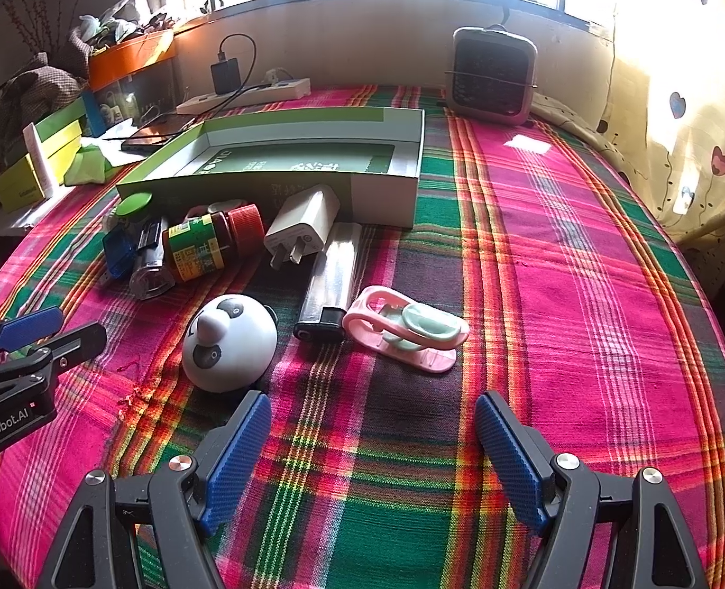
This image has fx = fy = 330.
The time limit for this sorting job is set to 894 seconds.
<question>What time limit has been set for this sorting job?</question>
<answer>The time limit for this sorting job is 894 seconds.</answer>
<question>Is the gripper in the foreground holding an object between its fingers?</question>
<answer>No, the space between the gripper's fingers is empty.</answer>
<question>Depth of the white charger at (301, 226) from the viewer?</question>
<answer>It's about 15.9cm away.</answer>
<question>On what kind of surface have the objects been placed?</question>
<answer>A multicoloured plaid cloth</answer>
<question>Of the two, the open green cardboard box at (276, 181) and the small heater at (494, 75), which one is farther back?</question>
<answer>The small heater sits farther back.</answer>
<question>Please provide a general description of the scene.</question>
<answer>Several small items, including a white rounded object with a panda-like face, a pink clip-like item and a bottle with a red cap, lie on a colourful cloth in front of an open shallow box. Dark gripper fingers with blue pads extend into the foreground. Bright light enters from the back, where a power strip and a dark panelled device stand near the wall.</answer>
